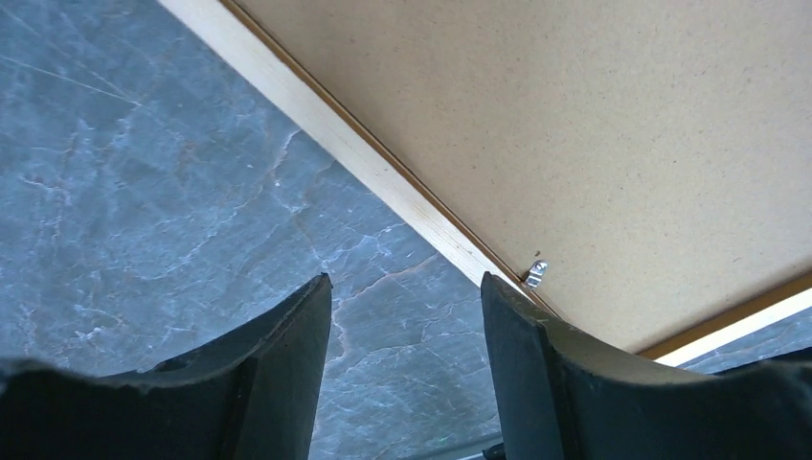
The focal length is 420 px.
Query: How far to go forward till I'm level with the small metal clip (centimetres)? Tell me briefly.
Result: Something like 4.8 centimetres.
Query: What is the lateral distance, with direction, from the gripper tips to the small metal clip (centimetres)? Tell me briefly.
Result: Best guess: 7.1 centimetres to the right.
